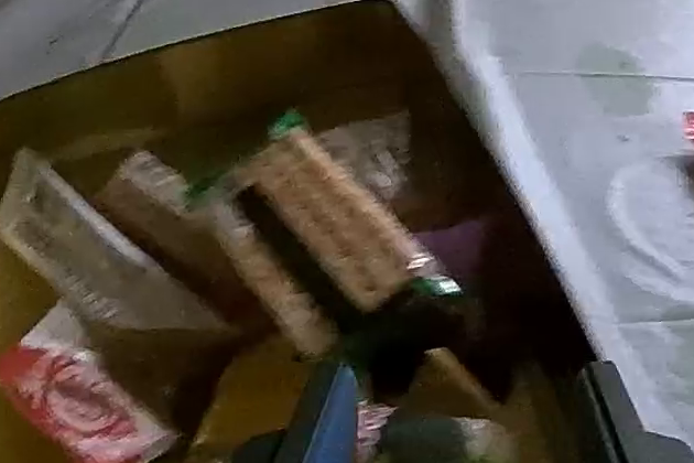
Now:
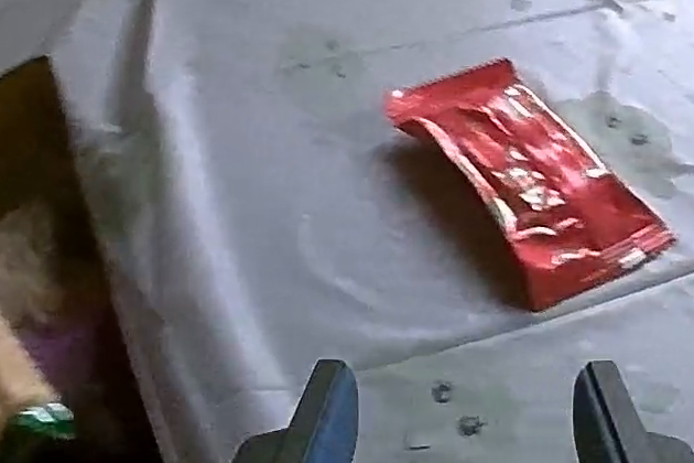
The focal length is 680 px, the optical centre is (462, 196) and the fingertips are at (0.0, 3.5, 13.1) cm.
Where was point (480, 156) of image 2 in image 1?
out of view
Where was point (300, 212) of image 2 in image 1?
[609, 188]
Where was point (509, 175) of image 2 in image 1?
out of view
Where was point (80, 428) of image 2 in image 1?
[463, 306]
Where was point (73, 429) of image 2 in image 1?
[460, 304]
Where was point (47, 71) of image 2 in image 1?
[392, 13]
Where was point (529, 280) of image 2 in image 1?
out of view
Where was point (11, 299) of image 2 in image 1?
[371, 189]
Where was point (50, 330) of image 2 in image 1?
[408, 225]
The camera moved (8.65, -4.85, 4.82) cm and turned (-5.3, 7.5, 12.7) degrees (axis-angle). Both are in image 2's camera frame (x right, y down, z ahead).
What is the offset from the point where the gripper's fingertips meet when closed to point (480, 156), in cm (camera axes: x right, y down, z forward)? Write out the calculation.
In image 1: out of view, so can't triangulate
Estimated depth ~ 26.1 cm
Right of the camera = (x - centre x) * depth / focal length = (480 - 462) * 26.1 / 680 = 0.7 cm
Down from the camera = (y - centre y) * depth / focal length = (156 - 196) * 26.1 / 680 = -1.5 cm
From the fingertips = (right, down, depth) - fingertips = (0.7, -1.5, 26.1) - (0.0, 3.5, 13.1) = (0.7, -5.0, 13.0) cm
Is that point where the fingertips would close? no
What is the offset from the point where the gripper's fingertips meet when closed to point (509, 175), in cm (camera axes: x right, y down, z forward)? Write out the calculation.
In image 1: out of view, so can't triangulate
Estimated depth ~ 25.6 cm
Right of the camera = (x - centre x) * depth / focal length = (509 - 462) * 25.6 / 680 = 1.8 cm
Down from the camera = (y - centre y) * depth / focal length = (175 - 196) * 25.6 / 680 = -0.8 cm
From the fingertips = (right, down, depth) - fingertips = (1.8, -0.8, 25.6) - (0.0, 3.5, 13.1) = (1.8, -4.3, 12.5) cm
Is that point where the fingertips would close? no
